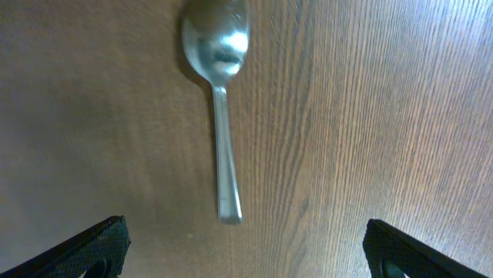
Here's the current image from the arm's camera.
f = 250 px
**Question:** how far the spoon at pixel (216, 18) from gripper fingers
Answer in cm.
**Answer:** 12.9 centimeters.

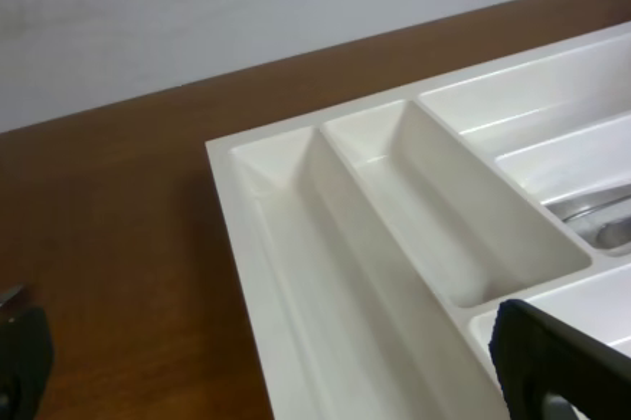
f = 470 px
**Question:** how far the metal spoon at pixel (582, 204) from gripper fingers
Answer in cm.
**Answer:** 30.7 centimeters.

